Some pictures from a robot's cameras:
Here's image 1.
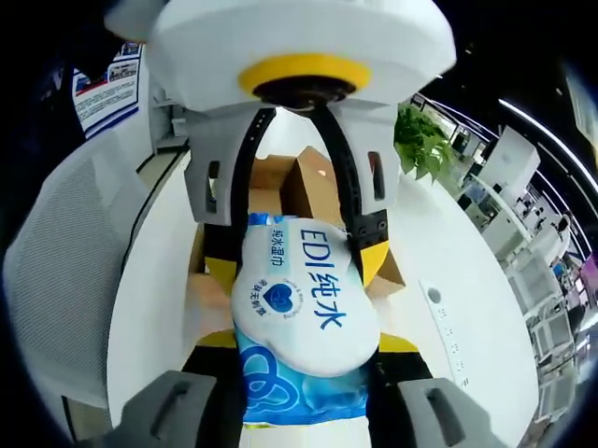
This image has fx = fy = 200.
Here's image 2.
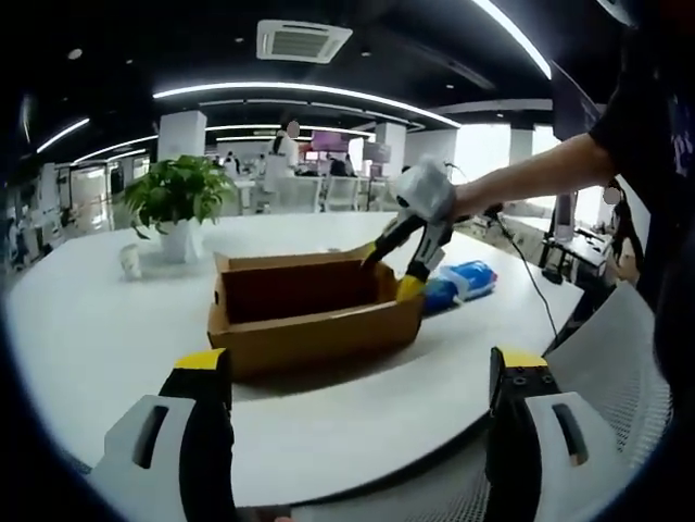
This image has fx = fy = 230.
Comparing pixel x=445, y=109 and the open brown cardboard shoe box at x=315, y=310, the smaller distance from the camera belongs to the open brown cardboard shoe box at x=315, y=310.
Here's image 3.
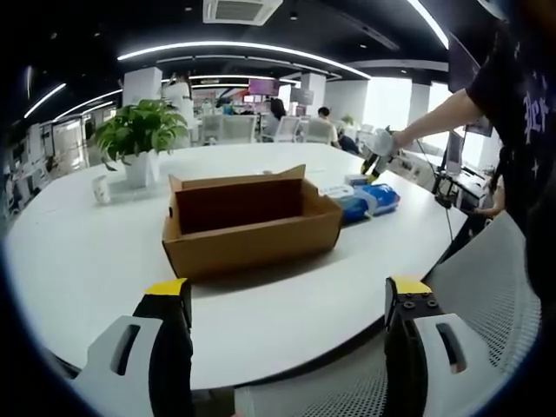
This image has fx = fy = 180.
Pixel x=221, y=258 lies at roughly twenty-five centimetres from the camera.
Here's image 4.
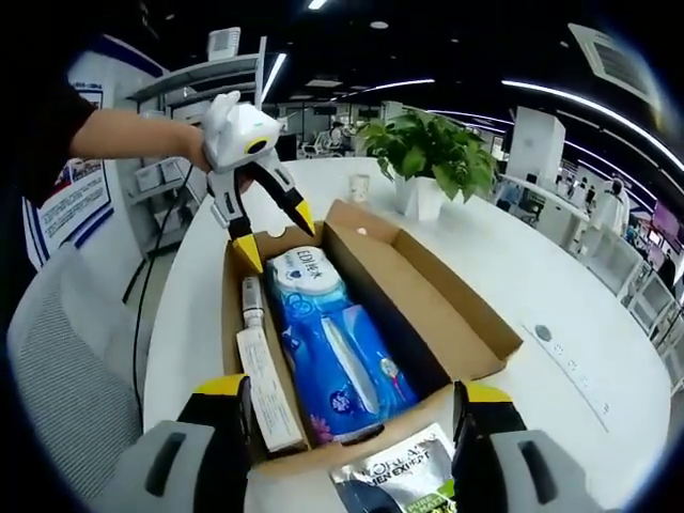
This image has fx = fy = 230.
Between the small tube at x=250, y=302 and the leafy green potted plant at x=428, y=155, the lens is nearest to the small tube.
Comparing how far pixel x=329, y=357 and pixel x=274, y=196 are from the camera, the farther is pixel x=274, y=196.
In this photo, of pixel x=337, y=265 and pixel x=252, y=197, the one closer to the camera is pixel x=337, y=265.
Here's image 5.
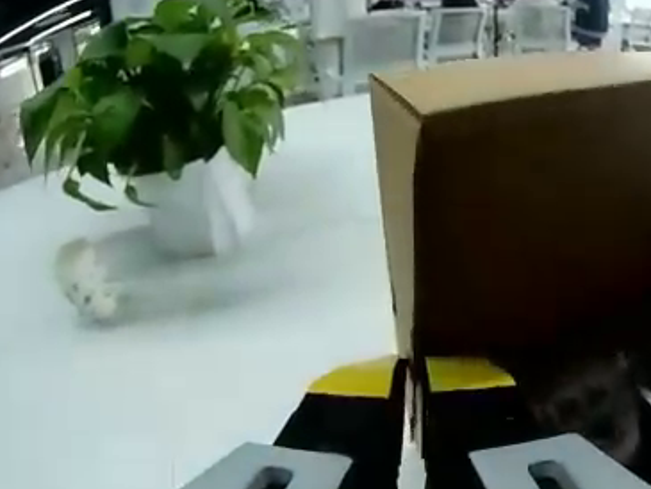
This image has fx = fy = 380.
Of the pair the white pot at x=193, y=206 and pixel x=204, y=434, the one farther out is the white pot at x=193, y=206.
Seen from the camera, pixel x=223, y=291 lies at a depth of forty-one centimetres.
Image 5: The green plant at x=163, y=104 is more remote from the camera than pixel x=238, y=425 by five centimetres.
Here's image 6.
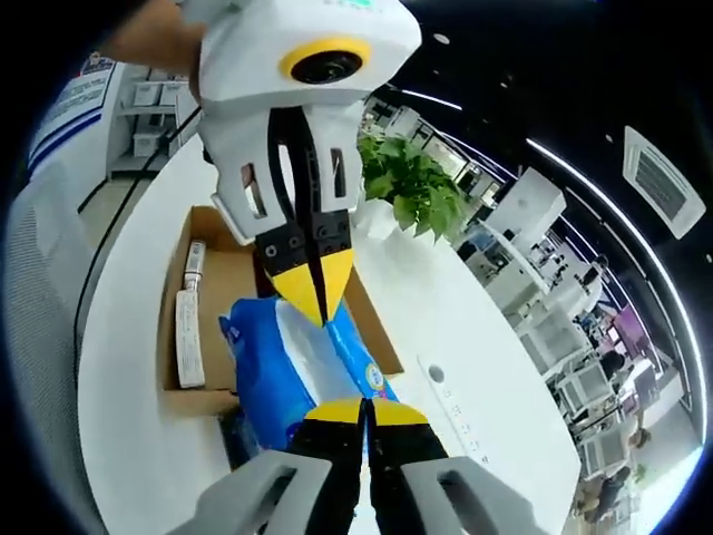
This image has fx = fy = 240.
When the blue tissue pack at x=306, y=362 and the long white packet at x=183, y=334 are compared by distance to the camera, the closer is the blue tissue pack.
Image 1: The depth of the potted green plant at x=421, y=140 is forty-five centimetres.
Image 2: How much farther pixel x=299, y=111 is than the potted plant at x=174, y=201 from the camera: four hundred ninety-seven centimetres.
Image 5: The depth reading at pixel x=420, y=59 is one hundred eighty-seven centimetres.
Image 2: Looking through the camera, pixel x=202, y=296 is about forty centimetres away.
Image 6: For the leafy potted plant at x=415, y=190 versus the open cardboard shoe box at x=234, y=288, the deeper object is the leafy potted plant.
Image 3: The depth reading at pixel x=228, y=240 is twenty-four centimetres.
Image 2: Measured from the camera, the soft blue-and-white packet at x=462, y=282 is forty-eight centimetres away.
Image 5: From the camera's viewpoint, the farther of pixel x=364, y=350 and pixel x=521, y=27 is pixel x=521, y=27.
